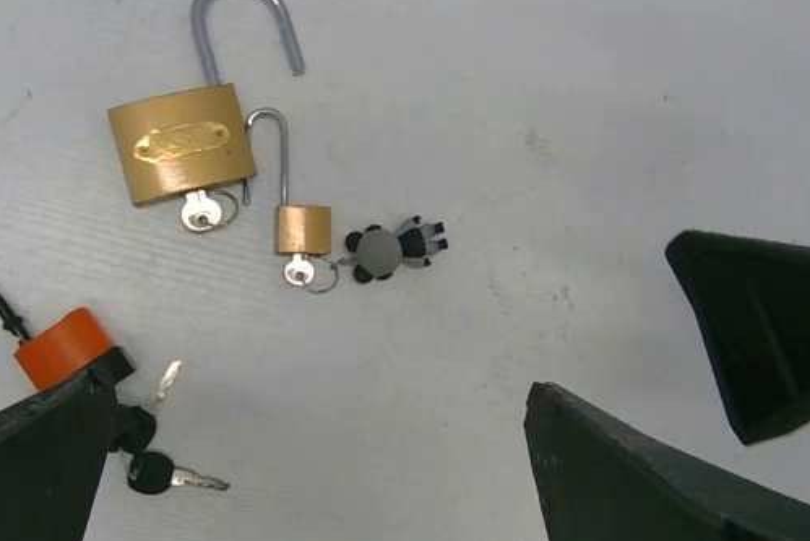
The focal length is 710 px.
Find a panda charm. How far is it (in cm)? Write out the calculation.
Location: (385, 251)
Edges: (353, 257), (444, 239)
Apparent span = √((444 - 353)² + (257 - 239)²) = 93 px
True span ≈ 5.5 cm
Distance = focal length · true span / apparent span = 710 · 5.5 / 93 = 42.0 cm
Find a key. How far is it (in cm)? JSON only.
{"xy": [155, 475], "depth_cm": 37.0}
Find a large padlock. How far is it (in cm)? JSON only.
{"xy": [179, 132], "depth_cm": 36.2}
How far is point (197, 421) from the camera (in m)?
0.381
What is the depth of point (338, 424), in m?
0.401
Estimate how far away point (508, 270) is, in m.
0.427
